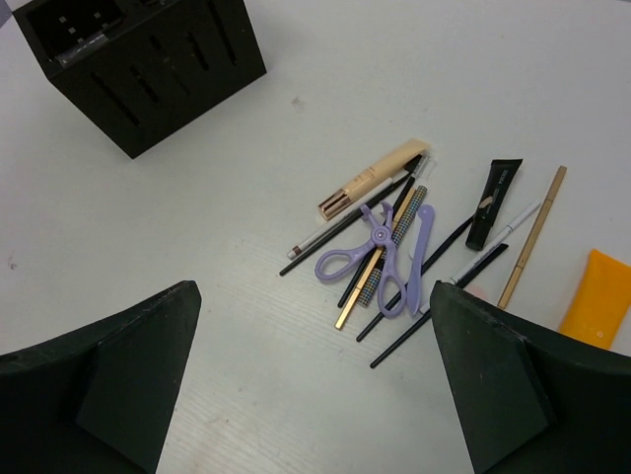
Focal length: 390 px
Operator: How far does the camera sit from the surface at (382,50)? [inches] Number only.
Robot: 17.6
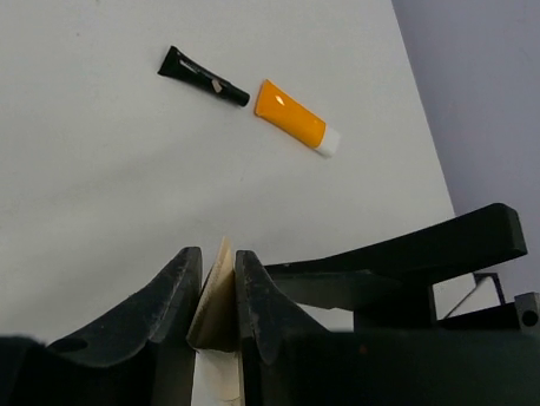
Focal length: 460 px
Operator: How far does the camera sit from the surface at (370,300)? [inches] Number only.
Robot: 9.0
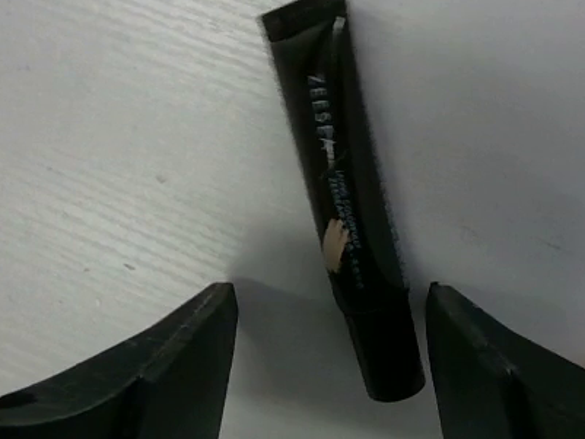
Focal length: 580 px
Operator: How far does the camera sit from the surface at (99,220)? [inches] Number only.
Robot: 6.1
